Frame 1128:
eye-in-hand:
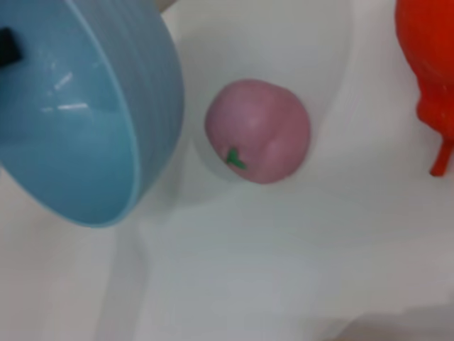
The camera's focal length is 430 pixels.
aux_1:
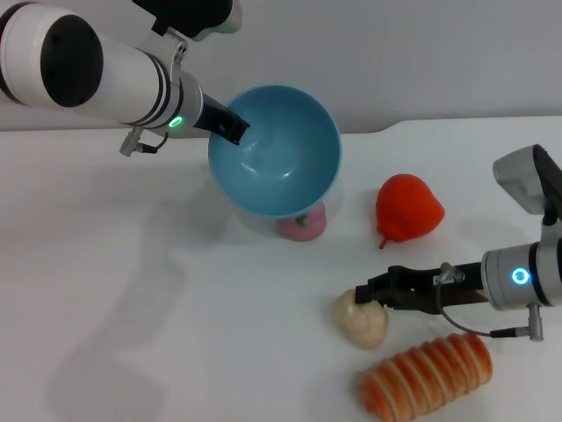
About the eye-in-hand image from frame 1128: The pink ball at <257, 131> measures 6.4cm across.
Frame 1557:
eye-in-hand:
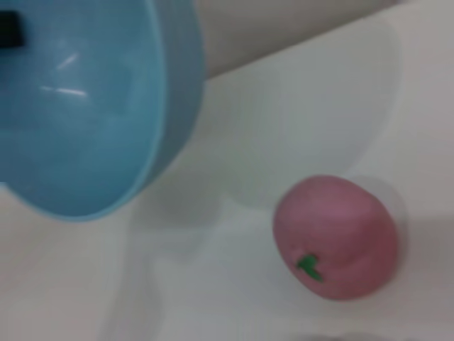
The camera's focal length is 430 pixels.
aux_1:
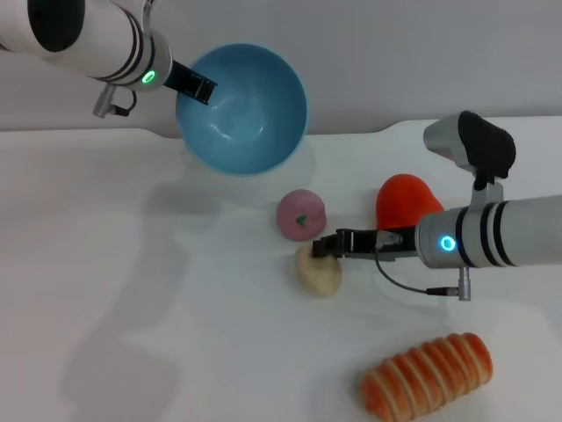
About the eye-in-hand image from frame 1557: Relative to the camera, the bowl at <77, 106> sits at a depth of 27.7cm.
